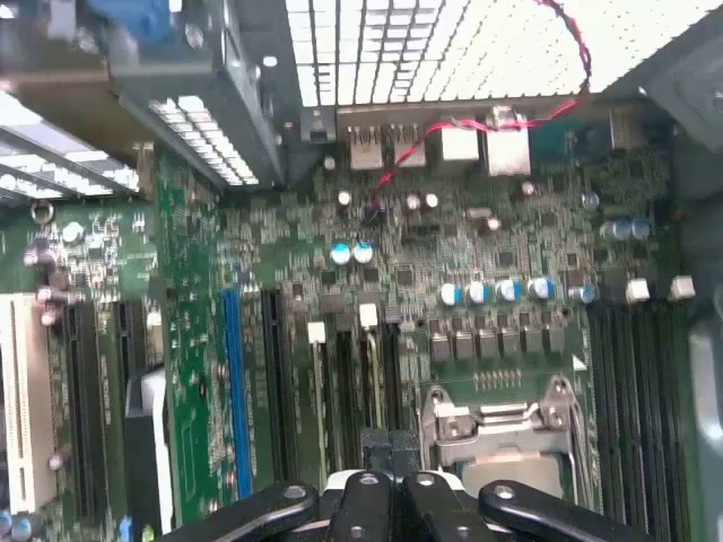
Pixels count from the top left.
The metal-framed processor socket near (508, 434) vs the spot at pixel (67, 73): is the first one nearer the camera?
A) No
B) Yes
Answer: A
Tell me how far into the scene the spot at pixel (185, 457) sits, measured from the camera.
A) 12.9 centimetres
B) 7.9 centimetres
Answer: A
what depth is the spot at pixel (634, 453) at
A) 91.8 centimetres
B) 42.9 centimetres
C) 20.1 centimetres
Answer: C
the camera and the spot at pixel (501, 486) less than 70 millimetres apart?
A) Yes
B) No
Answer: B
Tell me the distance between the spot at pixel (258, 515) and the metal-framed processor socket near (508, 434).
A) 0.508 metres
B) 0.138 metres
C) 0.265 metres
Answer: B
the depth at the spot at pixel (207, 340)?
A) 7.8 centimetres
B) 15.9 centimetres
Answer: B
